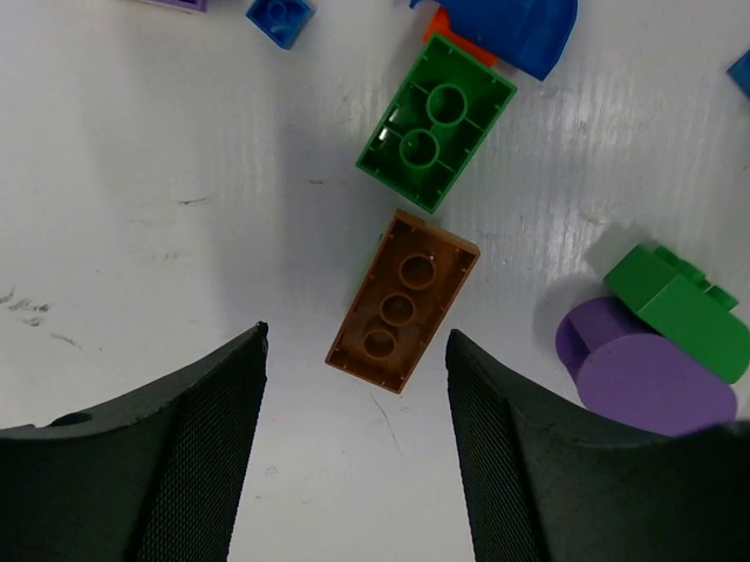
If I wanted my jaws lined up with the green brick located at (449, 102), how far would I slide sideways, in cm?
Close to 3.0 centimeters right.
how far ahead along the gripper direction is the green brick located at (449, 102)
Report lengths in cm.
Estimated 5.8 centimeters.
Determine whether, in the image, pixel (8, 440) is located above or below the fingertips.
Pixel (8, 440) appears below the fingertips in the image.
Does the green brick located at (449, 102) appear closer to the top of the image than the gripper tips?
Yes.
